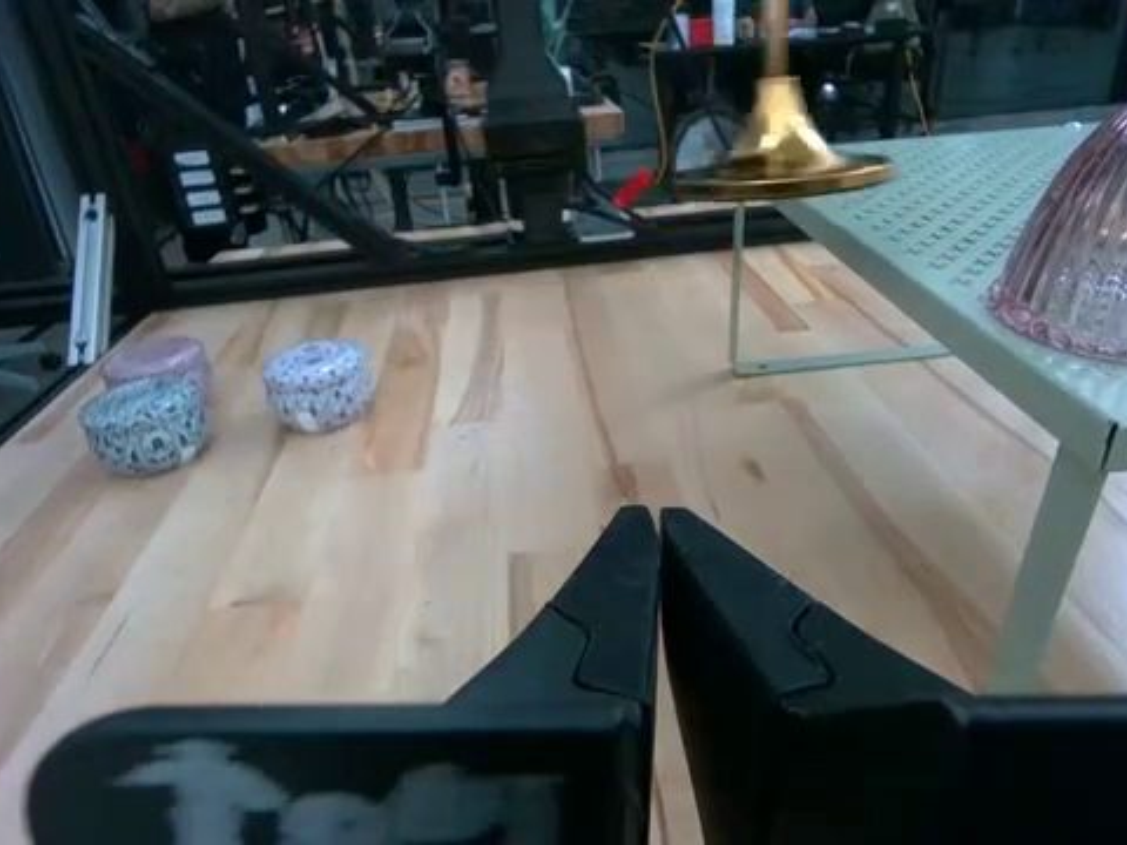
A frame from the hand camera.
Q1. Would a 0.1 m slot accommodate the squat round holder at (315, 376) widthwise?
A1. Yes.

